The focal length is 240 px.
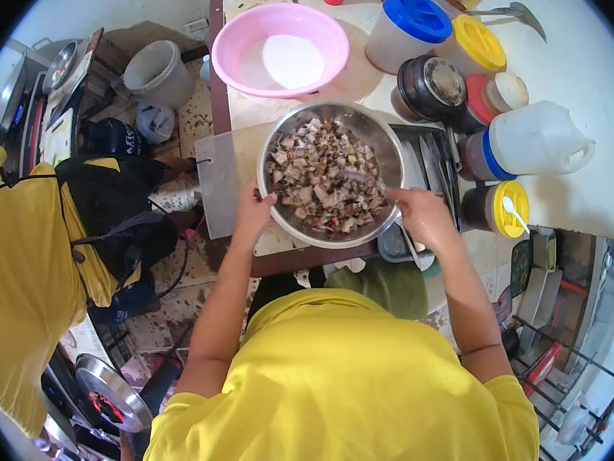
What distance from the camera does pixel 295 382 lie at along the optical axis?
16.2 cm

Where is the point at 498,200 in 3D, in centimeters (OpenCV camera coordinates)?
(44.6, -7.5, 41.4)

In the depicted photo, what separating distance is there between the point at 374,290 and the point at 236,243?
1.172 ft

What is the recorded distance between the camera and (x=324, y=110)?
49.5 cm

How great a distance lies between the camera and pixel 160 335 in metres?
1.250

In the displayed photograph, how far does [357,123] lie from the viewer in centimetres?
51.0

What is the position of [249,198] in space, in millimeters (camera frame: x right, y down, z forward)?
(-95, -54, 383)

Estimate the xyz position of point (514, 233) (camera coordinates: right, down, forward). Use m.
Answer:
(0.516, 0.001, 0.420)

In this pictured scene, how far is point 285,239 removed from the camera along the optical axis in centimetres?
54.7

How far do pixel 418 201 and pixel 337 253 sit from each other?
25.9 cm

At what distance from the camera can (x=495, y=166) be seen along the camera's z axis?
0.410 metres

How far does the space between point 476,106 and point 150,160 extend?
2.821 feet

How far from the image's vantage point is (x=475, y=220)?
581 mm

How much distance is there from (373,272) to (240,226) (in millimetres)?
400

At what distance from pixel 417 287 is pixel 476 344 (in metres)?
0.253

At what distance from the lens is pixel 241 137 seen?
0.506 meters

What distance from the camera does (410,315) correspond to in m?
0.466
